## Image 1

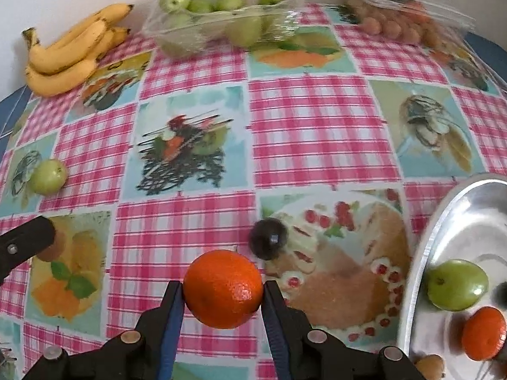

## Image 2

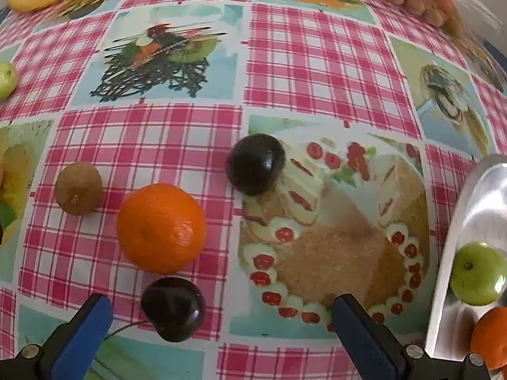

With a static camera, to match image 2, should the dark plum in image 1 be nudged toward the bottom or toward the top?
toward the top

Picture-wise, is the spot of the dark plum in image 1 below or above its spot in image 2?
below

